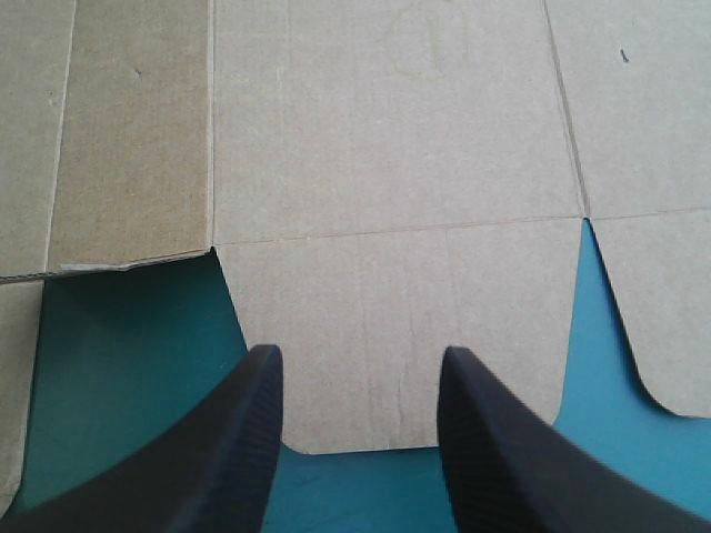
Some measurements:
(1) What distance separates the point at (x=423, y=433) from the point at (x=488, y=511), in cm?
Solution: Roughly 16.1 centimetres in a straight line.
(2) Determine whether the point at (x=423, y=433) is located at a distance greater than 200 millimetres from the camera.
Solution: Yep.
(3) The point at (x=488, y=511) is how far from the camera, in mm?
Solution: That's 85 millimetres.
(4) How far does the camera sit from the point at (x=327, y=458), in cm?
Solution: Estimated at 24.2 centimetres.
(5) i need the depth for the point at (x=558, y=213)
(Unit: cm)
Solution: The camera is 26.6 centimetres from the point at (x=558, y=213).
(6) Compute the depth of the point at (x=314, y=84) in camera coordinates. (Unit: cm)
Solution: It's roughly 30.6 centimetres from the lens.
